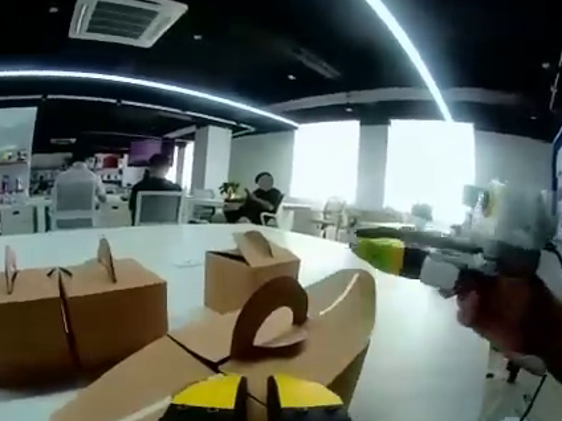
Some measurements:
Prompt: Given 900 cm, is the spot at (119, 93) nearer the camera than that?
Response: yep

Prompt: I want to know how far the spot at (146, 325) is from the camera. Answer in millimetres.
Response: 223

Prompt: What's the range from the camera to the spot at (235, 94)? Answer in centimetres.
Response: 434.3

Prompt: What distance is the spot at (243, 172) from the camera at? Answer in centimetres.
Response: 591.0

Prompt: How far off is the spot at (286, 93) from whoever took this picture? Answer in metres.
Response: 4.324

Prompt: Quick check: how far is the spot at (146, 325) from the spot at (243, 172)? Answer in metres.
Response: 5.800

